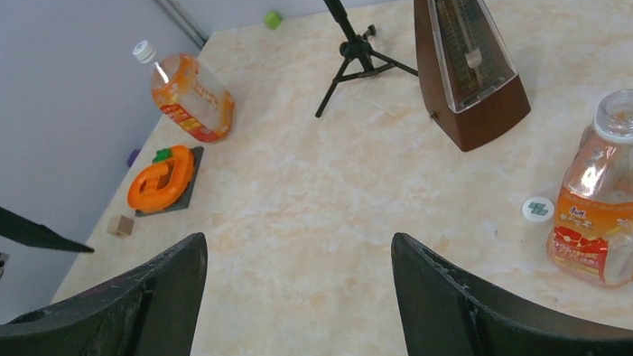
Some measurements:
Input: Judging by the photo, is the bottle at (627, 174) more to the left or more to the right than the metronome?
A: left
B: right
Output: B
Input: Down or up in the picture: which way must the metronome go to end up at the bottle?
A: down
B: up
Output: A
Input: To be at the metronome, must the bottle go farther from the camera or closer to it?
A: farther
B: closer
Output: A
